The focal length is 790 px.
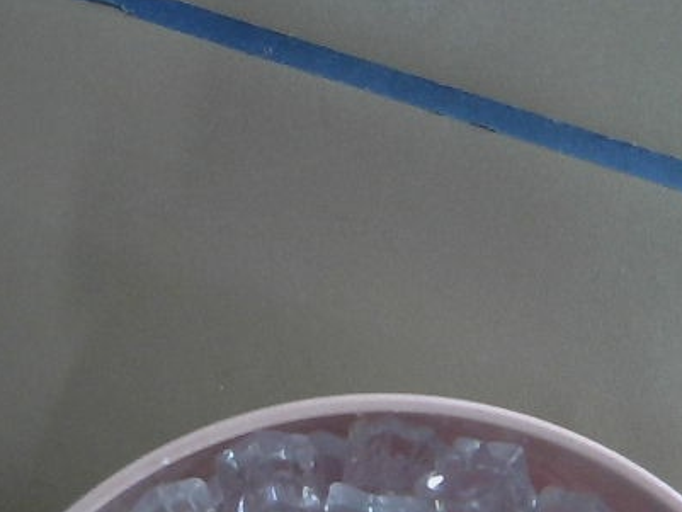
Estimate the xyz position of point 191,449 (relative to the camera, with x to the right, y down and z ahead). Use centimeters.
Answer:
(-3.1, 4.1, 16.3)

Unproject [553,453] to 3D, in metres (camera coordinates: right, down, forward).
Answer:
(0.048, 0.045, 0.187)

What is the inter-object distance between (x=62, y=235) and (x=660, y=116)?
20.7 cm

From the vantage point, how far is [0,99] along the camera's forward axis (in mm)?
256

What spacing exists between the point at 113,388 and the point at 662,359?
7.27 inches

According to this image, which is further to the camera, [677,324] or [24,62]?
[677,324]

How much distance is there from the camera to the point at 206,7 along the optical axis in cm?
26.3

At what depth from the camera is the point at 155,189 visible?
26.1 cm

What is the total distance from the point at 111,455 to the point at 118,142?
105 millimetres

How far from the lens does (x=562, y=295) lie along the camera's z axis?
10.78 inches

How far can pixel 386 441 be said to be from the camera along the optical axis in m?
0.213

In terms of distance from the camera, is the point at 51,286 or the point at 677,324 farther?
the point at 677,324

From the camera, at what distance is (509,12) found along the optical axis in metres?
0.273

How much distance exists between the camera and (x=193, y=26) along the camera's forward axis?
263 millimetres

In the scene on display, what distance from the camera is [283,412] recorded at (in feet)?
0.542

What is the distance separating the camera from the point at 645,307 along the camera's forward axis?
0.276 meters

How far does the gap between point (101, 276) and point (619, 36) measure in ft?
0.637

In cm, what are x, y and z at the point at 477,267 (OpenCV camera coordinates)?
(4.5, 0.4, 27.1)

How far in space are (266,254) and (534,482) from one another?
11.0 cm

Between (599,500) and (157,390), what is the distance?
0.138 meters
